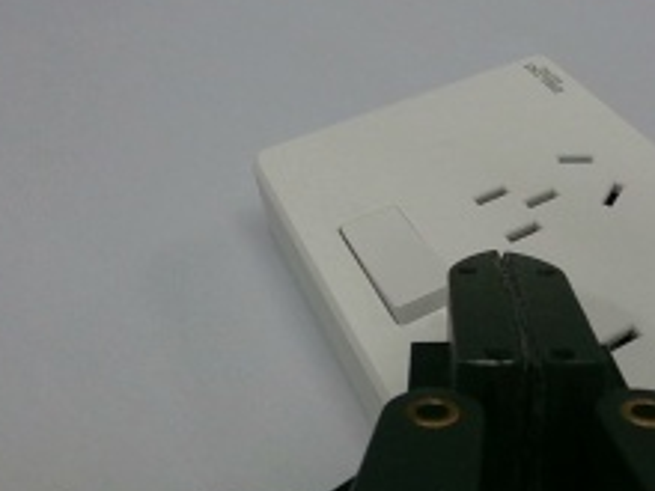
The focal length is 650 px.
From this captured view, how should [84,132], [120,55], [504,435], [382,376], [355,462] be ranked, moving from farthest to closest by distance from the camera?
[120,55], [84,132], [355,462], [382,376], [504,435]

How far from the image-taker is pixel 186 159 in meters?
0.203

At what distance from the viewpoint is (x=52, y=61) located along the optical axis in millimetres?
253

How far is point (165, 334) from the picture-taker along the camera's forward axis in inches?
6.29

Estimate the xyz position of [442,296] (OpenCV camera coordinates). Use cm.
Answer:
(2.2, 1.0, 12.1)

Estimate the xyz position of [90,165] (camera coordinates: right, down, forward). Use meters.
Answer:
(-0.069, -0.024, 0.208)

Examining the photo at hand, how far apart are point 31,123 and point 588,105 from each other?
0.174 m

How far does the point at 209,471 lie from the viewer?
134 mm

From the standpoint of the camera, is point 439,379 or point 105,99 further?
point 105,99

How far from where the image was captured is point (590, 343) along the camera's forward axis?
0.075m

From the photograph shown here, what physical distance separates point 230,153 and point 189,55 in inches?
2.43

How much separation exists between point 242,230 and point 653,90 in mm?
135

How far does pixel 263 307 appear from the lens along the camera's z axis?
0.525 feet

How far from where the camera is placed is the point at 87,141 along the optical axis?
21.6 cm

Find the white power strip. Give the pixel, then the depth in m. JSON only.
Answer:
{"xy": [644, 281], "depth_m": 0.116}

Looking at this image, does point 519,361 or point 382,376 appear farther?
point 382,376

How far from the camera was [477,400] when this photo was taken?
7.5 centimetres
